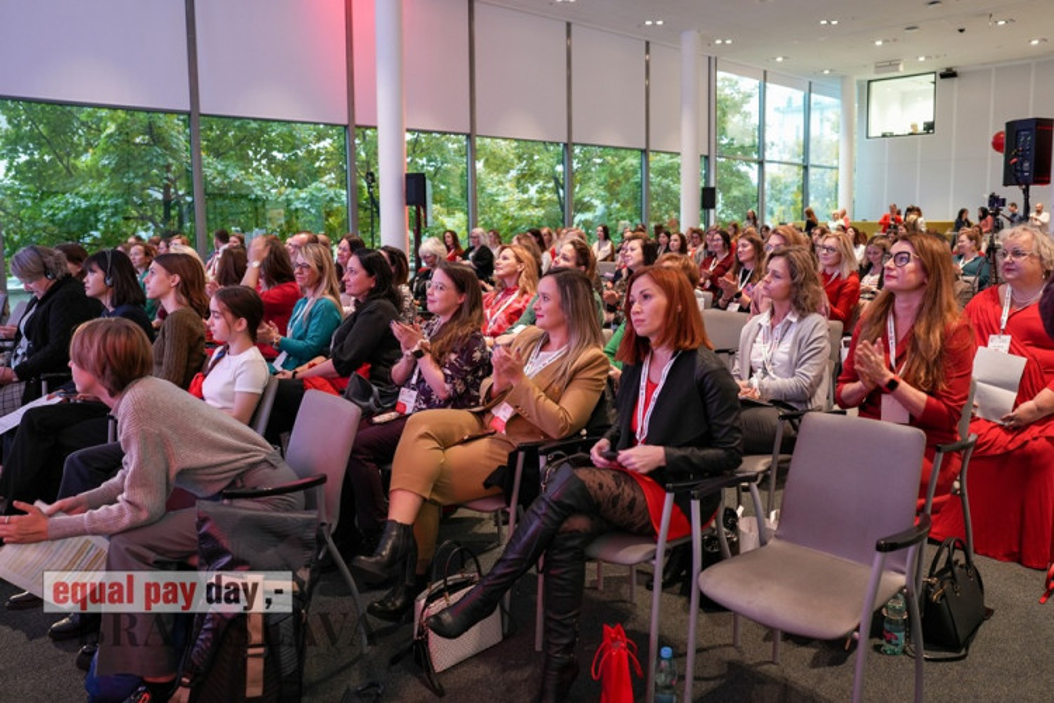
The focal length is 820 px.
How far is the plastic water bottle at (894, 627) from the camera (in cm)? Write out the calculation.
Endpoints: (896, 593), (893, 655)
Actual size ≈ 20.5 cm
Apparent size = √((896 - 893)² + (655 - 593)²) = 62 px
Depth = focal length · actual size / apparent size = 820 · 20.5 / 62 = 271.1 cm
